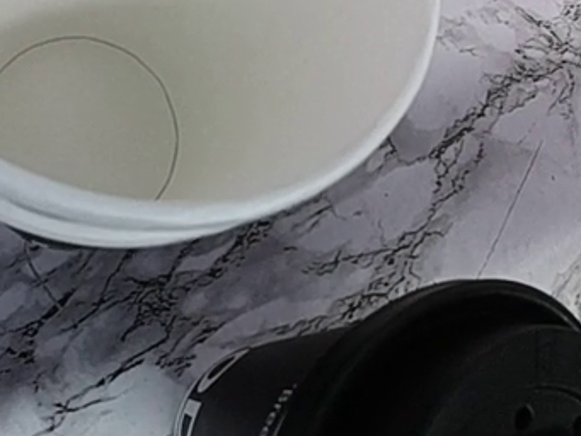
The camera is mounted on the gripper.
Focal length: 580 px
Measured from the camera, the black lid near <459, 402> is 8 centimeters away.
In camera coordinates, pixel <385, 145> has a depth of 23 centimeters.
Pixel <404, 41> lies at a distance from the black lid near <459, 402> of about 5 centimeters.
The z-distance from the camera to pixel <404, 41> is 8 centimeters.
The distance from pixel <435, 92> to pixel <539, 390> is 19 centimeters.
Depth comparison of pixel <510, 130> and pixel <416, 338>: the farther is pixel <510, 130>.
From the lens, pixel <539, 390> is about 9 centimeters away.
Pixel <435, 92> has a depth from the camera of 25 centimeters.
